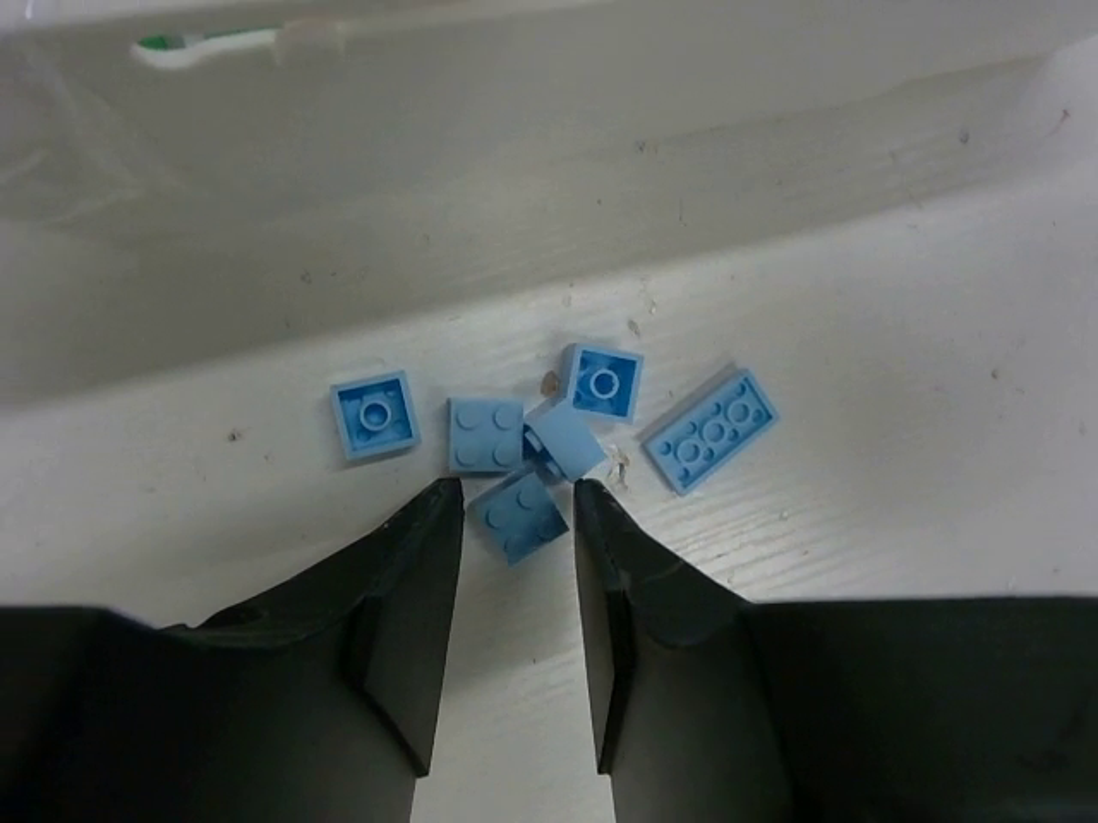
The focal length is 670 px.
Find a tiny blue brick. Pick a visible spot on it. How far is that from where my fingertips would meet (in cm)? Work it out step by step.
Where the fingertips would meet: at (526, 494), depth ≈ 14.9 cm
Tiny blue brick: at (714, 429), depth ≈ 16.3 cm
Ahead = object depth − fingertip depth = 16.3 − 14.9 = 1.4 cm
Right of the fingertips ≈ 4.5 cm
Down from the fingertips ≈ -1.4 cm
Straight-line distance = √(ahead² + right² + down²) = √(1.4² + 4.5² + (-1.4)²) = 4.9 cm
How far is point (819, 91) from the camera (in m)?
0.148
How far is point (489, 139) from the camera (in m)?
0.124
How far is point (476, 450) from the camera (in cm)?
14.6
